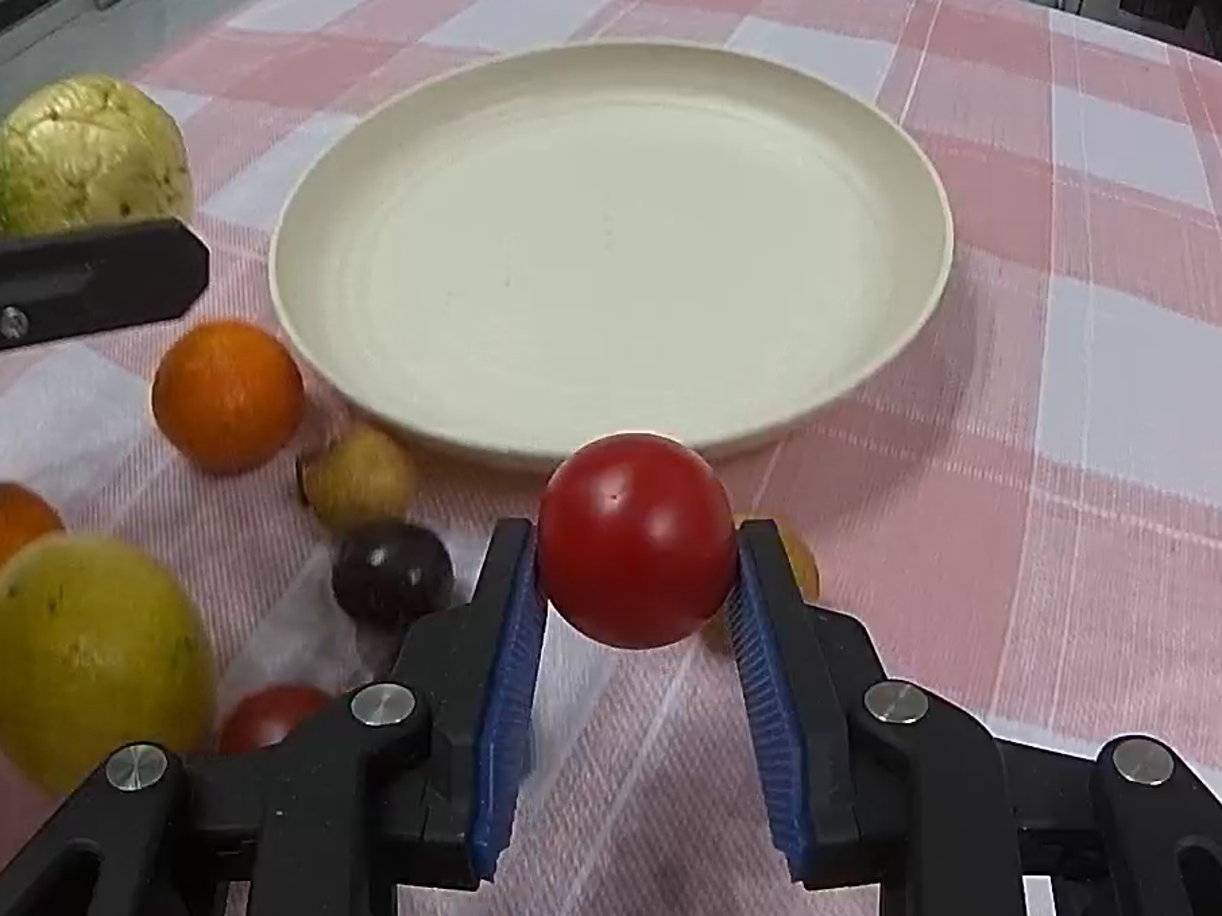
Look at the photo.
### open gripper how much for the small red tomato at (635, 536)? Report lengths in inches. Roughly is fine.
1 inch, roughly.

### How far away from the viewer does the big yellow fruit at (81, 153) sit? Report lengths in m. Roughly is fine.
Close to 0.12 meters.

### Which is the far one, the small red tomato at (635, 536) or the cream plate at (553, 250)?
The cream plate is farther.

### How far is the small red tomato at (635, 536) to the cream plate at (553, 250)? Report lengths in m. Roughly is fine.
About 0.16 meters, straight-line.

